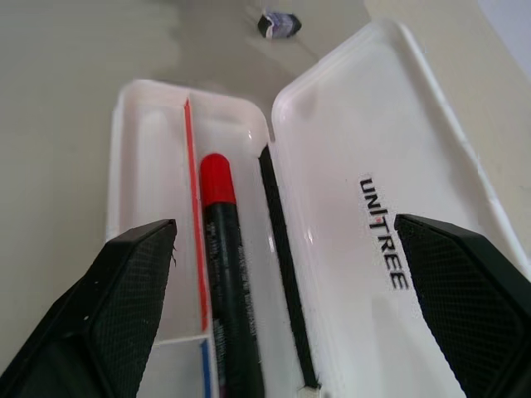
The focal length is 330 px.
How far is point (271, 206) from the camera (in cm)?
19.3
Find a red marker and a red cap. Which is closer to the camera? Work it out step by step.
Red marker: pixel (235, 327), depth ≈ 14.7 cm
Red cap: pixel (216, 180), depth ≈ 17.4 cm
Compare the depths: 14.7 < 17.4
Closer: red marker
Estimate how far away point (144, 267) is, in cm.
7.8
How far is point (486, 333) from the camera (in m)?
0.063
